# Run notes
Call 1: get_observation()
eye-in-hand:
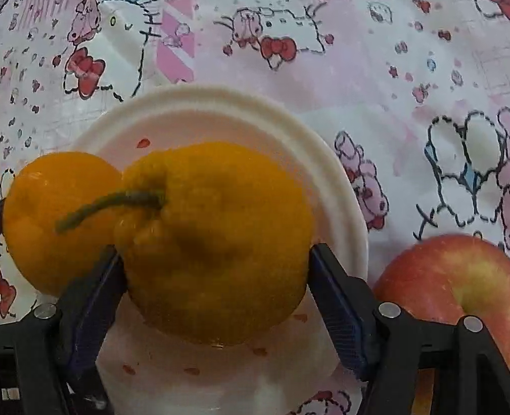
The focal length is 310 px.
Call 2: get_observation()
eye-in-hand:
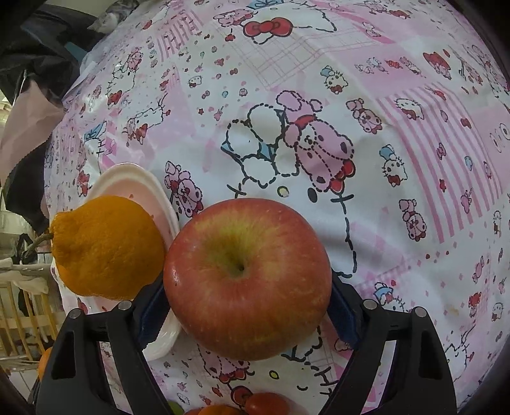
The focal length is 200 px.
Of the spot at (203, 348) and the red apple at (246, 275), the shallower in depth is the red apple at (246, 275).
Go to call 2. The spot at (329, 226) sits 11.3 centimetres from the camera.
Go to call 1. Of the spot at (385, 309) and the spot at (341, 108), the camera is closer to the spot at (385, 309).
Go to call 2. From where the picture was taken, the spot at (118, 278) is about 10.4 centimetres away.
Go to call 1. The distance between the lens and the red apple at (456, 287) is 9.5 centimetres.
